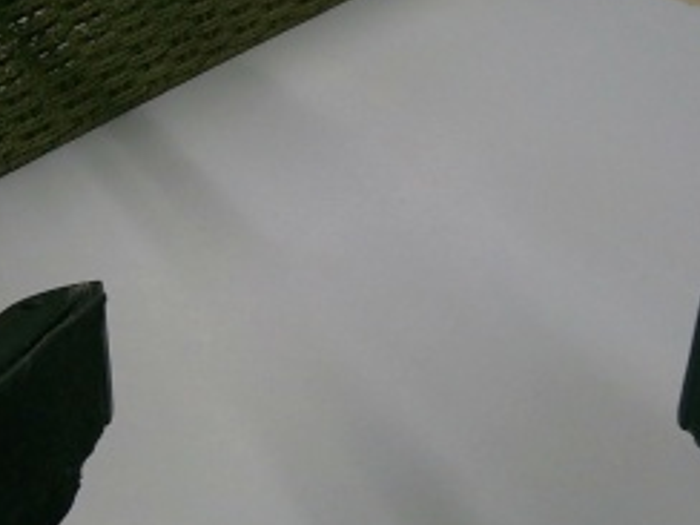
- what depth is point (268, 101) at
Reply in plain English.
- Point (268, 101) appears at a camera distance of 39.4cm.
- which one closer to camera, point (4, 288) or point (216, 411)? Reply in plain English.
- Comparing how far point (4, 288) and point (216, 411) are from the camera, the nearer is point (216, 411).
- Guess how far point (466, 368) is from the lens. Reply in plain English.
- Point (466, 368) lies at roughly 24.7cm from the camera.
- Between point (337, 477) and point (322, 354), which is at greater depth? Reply in plain English.
- Ranking point (337, 477) and point (322, 354) by depth, the farther comes out as point (322, 354).
